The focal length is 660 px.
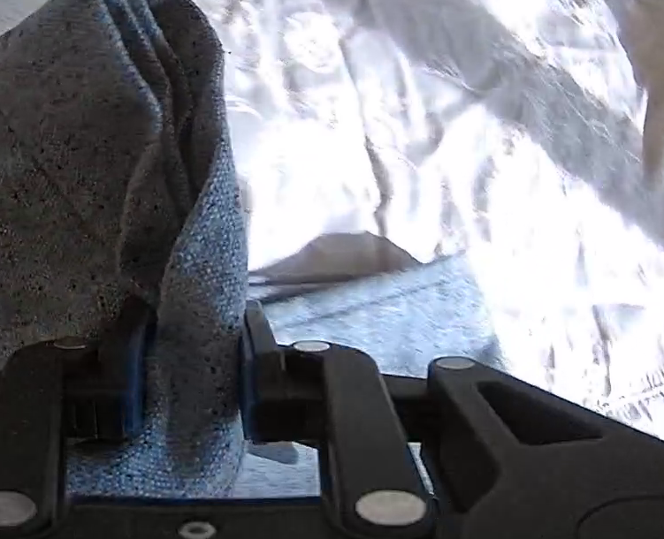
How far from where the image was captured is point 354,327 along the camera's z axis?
38.2 cm

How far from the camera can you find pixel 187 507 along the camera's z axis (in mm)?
65

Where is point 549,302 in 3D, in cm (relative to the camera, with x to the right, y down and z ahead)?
(17.1, 3.0, 49.4)

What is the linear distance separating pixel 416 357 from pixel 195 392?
27.6 cm

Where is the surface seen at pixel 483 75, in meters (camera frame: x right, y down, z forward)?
(0.142, -0.169, 0.564)

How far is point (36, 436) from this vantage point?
73mm

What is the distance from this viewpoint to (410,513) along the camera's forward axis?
0.217 feet

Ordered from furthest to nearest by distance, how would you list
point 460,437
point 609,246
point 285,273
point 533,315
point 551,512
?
point 609,246 → point 533,315 → point 285,273 → point 460,437 → point 551,512

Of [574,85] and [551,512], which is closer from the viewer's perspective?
[551,512]

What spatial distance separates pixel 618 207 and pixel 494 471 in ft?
1.922

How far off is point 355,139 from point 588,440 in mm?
395

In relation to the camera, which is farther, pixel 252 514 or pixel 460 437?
pixel 460 437

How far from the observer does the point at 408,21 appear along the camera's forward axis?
54.7 centimetres

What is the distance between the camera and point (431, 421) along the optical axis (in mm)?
99

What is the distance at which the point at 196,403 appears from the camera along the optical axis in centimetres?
13.8

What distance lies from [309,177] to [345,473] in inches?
14.07

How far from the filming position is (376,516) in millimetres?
65

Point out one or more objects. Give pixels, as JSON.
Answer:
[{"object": "pants", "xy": [34, 186]}]
